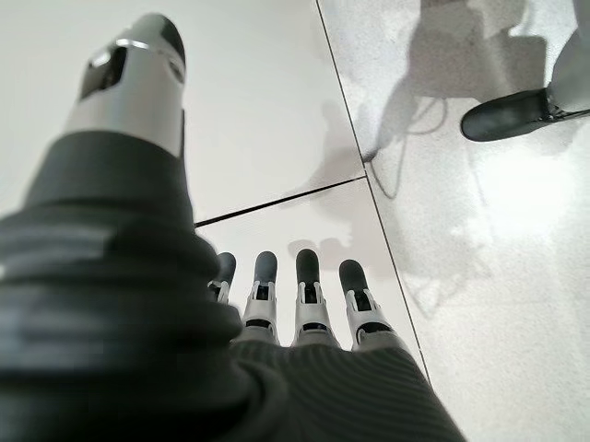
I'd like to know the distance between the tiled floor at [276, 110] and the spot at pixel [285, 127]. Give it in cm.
2.2
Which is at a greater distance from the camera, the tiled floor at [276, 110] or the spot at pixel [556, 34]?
spot at pixel [556, 34]
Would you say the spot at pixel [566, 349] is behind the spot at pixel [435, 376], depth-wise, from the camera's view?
nope
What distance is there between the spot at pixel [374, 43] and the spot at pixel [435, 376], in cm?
67.7
